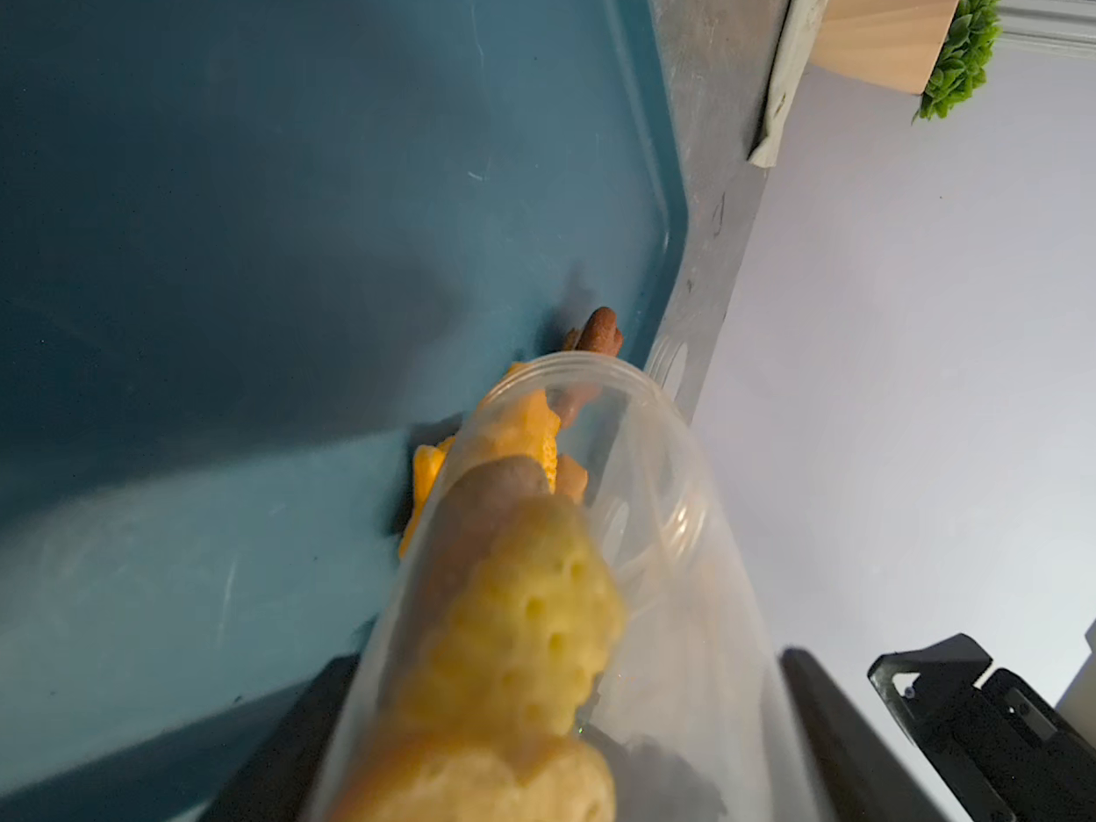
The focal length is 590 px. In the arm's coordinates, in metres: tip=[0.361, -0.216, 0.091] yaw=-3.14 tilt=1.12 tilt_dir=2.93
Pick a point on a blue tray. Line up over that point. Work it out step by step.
Blue tray: at (239, 157)
Where the gripper would land: (251, 522)
Gap right in the image ≈ 0.020 m, after correcting for the viewing angle (in raw pixels, the point is left of the landing spot)
Gap up in the image ≈ 0.064 m
Image right, in the arm's axes = (cos(yaw), sin(yaw)) = (cos(-3.14), sin(-3.14)) = (-1.000, -0.002)
Image up, in the arm's axes = (-sin(yaw), cos(yaw)) = (0.002, -1.000)
Move = gap right · image right + gap up · image up = 0.020 · (-1.000, -0.002) + 0.064 · (0.002, -1.000) = (-0.020, -0.064) m
Target = tip + move = (0.361, -0.216) + (-0.020, -0.064) = (0.341, -0.280) m
Length of the move = √((-0.020)² + (-0.064)²) = 0.067 m
Lined up before the move (within 0.02 m)? 0.067 ≥ 0.02, so no
